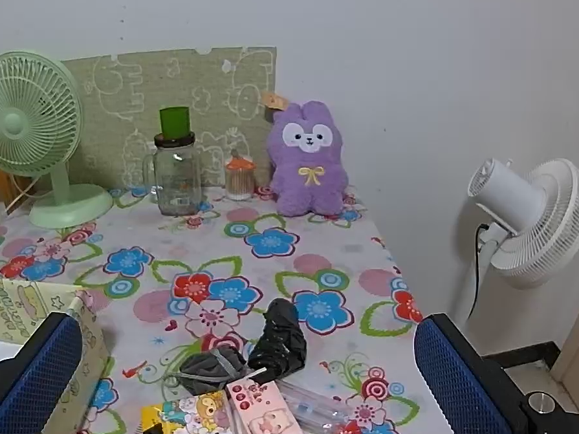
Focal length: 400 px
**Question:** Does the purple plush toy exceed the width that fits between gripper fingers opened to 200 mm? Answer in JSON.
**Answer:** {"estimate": false}

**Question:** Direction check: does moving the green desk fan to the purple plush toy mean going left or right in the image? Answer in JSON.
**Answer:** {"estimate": "right"}

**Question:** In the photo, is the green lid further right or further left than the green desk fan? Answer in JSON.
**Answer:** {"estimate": "right"}

